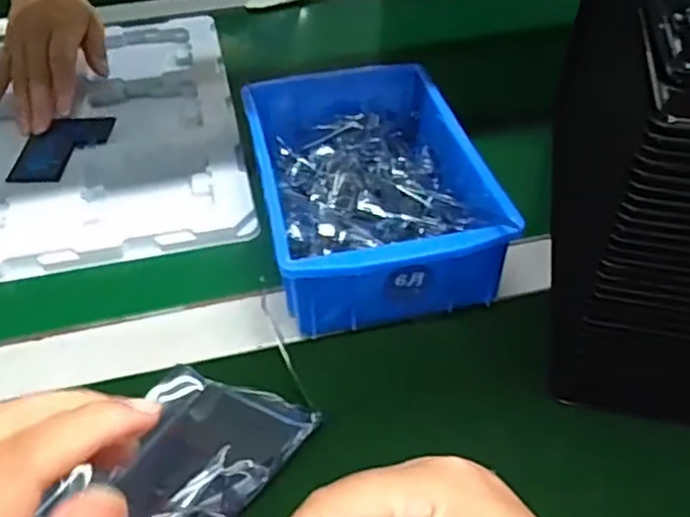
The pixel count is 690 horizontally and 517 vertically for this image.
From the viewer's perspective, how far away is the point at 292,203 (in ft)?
1.417

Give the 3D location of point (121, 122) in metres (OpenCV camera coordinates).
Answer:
(-0.177, -0.108, 0.547)

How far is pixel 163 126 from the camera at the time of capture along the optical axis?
54.9cm

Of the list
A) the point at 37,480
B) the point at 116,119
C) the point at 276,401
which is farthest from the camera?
the point at 116,119

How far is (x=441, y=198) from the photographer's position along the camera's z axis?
0.417 metres

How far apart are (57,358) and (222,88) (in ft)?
0.943

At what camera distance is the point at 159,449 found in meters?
0.338

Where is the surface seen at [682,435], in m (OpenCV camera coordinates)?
(0.216, 0.114, 0.443)

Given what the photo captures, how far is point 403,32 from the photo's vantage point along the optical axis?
0.688 metres

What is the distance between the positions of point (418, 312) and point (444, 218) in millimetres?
58

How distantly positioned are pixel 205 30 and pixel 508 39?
29.1cm

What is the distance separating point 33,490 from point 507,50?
22.73 inches

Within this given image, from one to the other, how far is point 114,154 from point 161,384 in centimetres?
22.6

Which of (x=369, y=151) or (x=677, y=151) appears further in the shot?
(x=369, y=151)

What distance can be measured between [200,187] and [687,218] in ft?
1.058

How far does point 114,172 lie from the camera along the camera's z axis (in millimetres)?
514

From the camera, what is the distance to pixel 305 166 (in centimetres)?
45.5

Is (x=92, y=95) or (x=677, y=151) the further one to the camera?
(x=92, y=95)

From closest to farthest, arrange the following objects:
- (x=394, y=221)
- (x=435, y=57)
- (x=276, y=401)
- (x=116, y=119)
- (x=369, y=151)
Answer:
(x=276, y=401) < (x=394, y=221) < (x=369, y=151) < (x=116, y=119) < (x=435, y=57)

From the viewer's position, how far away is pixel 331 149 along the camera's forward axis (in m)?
0.466

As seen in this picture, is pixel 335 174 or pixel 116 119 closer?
pixel 335 174

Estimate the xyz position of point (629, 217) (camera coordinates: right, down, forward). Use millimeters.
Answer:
(116, -17, 281)

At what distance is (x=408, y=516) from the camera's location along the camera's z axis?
0.640ft
